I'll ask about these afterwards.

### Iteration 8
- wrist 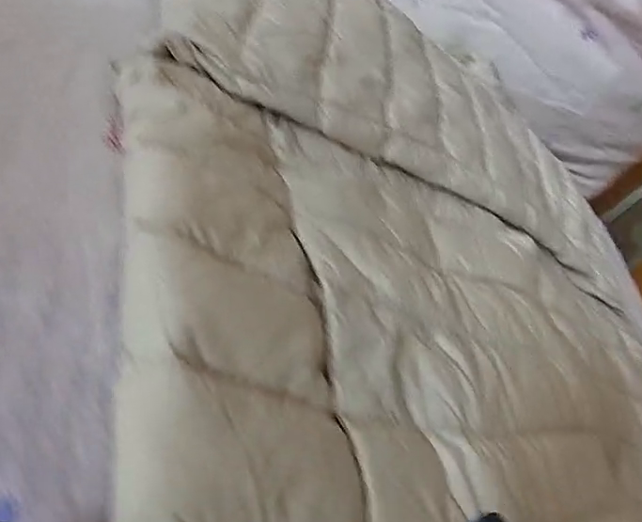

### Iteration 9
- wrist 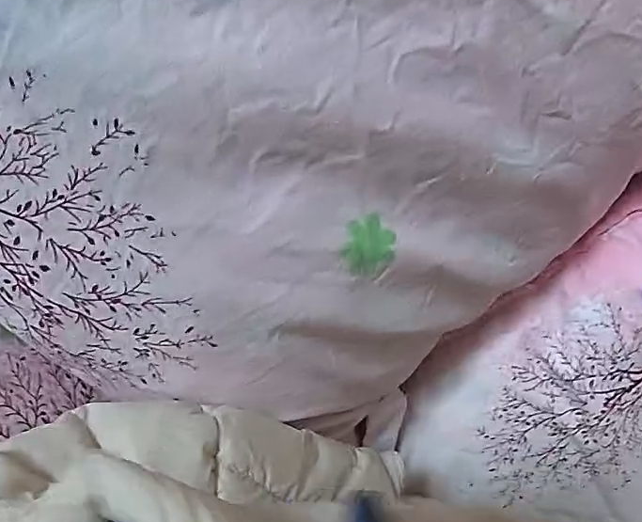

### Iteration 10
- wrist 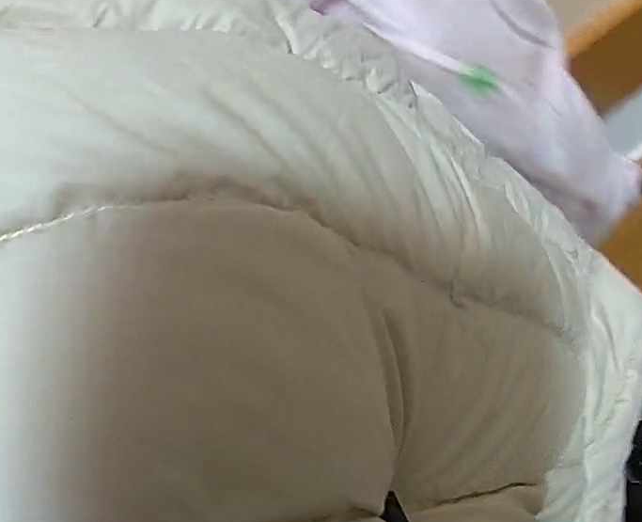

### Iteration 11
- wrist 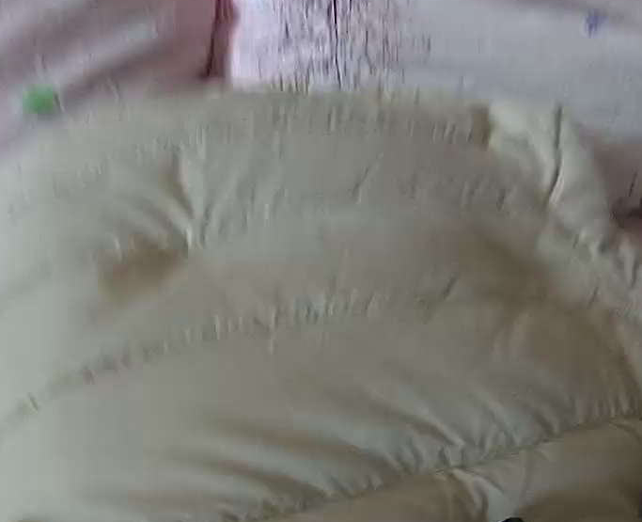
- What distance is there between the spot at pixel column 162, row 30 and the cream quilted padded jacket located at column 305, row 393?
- about 28.8 centimeters
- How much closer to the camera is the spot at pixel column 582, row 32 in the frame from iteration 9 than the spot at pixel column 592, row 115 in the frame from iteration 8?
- 44.0 centimeters
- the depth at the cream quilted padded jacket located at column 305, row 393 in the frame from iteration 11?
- about 12.5 centimeters
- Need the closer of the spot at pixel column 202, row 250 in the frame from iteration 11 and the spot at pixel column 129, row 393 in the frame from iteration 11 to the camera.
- the spot at pixel column 129, row 393 in the frame from iteration 11
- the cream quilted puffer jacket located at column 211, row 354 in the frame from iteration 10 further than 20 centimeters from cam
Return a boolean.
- false
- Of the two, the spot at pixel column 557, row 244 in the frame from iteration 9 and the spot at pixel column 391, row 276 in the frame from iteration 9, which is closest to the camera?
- the spot at pixel column 391, row 276 in the frame from iteration 9
